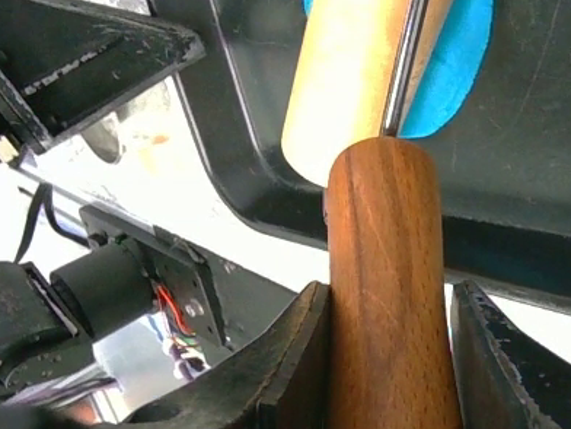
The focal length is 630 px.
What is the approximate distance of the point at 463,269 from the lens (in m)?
0.220

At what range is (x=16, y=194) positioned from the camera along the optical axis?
2.554 ft

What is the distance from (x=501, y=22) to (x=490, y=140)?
1.60 inches

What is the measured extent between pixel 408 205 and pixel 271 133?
0.601 feet

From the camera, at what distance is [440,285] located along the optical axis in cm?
12.7

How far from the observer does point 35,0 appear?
273mm

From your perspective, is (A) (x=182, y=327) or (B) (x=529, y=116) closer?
(B) (x=529, y=116)

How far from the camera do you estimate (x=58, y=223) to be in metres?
0.638

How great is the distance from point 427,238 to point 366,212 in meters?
0.014

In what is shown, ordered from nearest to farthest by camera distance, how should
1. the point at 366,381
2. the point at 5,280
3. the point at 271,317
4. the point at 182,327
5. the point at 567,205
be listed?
the point at 366,381, the point at 567,205, the point at 271,317, the point at 5,280, the point at 182,327

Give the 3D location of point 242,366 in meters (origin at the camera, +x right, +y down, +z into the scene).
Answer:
(-0.006, 0.022, 0.095)

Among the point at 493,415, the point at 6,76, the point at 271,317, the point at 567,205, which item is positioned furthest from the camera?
the point at 271,317

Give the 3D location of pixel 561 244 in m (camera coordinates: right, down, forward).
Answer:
(0.092, 0.010, 0.199)

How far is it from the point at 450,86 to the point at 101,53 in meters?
0.159

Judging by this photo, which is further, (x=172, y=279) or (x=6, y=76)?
(x=172, y=279)

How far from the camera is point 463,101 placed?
208 millimetres

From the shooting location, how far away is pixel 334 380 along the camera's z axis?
0.382 ft

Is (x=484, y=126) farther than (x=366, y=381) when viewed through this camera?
Yes

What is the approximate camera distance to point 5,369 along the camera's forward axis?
0.443 metres

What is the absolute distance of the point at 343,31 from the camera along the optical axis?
179 millimetres

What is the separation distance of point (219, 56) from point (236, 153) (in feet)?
0.157

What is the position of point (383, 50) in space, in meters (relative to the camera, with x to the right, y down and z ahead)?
(0.028, -0.047, 0.178)

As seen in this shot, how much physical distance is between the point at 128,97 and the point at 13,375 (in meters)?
0.244
